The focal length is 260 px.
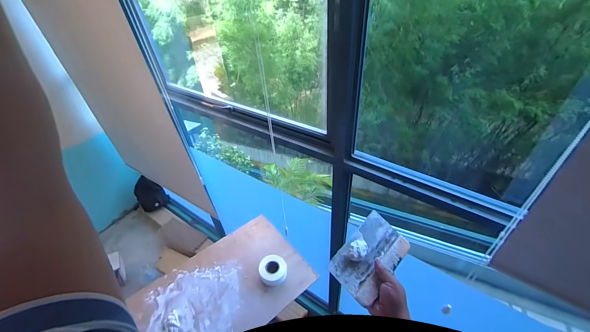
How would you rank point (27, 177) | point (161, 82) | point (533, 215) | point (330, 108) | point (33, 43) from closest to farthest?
point (27, 177) < point (533, 215) < point (330, 108) < point (161, 82) < point (33, 43)

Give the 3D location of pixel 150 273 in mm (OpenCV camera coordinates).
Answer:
(-1320, 986, 2364)

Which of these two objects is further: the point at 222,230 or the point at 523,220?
the point at 222,230

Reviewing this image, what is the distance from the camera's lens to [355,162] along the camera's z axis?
1.071 m

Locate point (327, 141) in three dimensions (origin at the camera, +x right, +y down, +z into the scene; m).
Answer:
(0.138, -0.103, 1.096)

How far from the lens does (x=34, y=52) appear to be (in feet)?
6.561

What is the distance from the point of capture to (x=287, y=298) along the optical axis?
1.005m

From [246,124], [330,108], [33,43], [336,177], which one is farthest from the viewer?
[33,43]

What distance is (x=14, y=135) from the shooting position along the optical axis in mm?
224

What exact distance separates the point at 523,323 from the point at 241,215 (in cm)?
176.9

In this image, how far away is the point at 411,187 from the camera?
1003 millimetres

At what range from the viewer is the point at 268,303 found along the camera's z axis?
0.994 meters

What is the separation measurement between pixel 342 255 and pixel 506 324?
935 millimetres

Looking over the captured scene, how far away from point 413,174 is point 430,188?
7.9 cm

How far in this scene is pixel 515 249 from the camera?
808mm

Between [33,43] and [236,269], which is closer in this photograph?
[236,269]

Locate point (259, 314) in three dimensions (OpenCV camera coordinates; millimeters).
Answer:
(-133, 557, 967)

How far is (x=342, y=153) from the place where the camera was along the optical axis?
1.059m

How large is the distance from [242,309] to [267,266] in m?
0.172

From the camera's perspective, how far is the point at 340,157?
1.072 m

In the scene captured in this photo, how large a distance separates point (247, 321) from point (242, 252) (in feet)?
0.895

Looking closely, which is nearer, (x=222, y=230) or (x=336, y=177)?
(x=336, y=177)

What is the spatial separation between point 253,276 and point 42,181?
3.059ft
